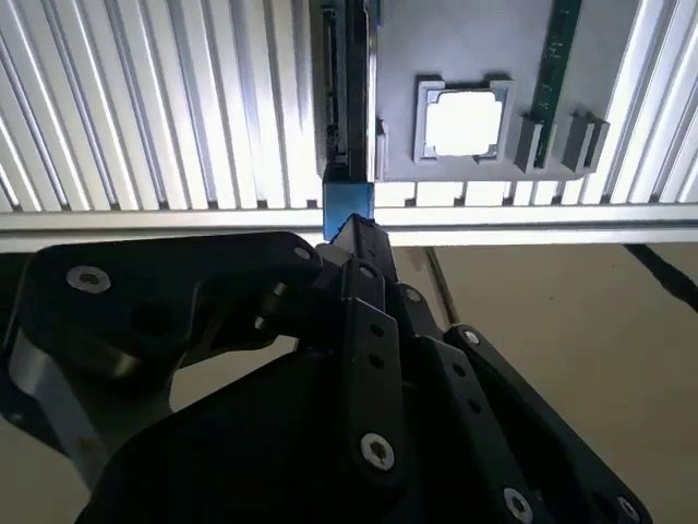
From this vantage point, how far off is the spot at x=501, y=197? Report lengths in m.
I'd estimate 0.352 meters.
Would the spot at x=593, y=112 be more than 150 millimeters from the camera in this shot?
yes
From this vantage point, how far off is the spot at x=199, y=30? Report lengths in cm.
28.6 centimeters from the camera.
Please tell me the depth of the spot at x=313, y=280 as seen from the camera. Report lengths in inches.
Roughly 4.4 inches.
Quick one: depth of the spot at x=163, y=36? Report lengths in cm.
Roughly 28.7 centimeters from the viewpoint.
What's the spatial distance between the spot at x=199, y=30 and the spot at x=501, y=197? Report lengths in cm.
roughly 25.5 centimeters
